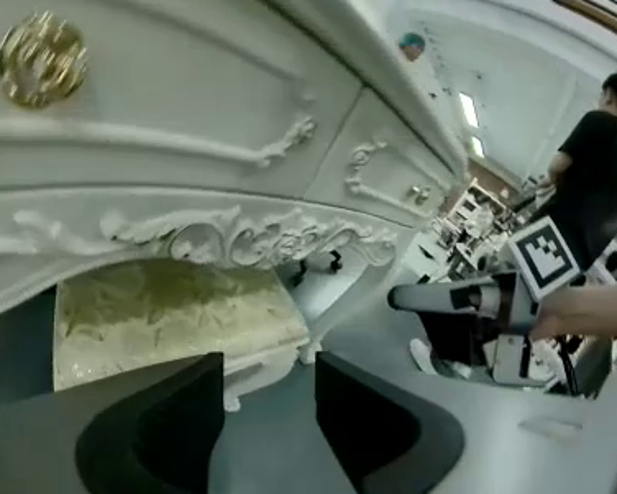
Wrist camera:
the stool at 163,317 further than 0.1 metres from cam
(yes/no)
yes

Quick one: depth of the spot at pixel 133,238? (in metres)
It's about 0.123 metres away.

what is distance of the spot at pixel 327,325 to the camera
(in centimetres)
The camera is 77.5 centimetres from the spot at pixel 327,325.

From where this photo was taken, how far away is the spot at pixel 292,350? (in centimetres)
I'd say 37.5 centimetres.

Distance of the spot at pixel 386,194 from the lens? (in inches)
I'd say 12.7 inches.

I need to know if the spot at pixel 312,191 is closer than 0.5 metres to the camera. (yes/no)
yes

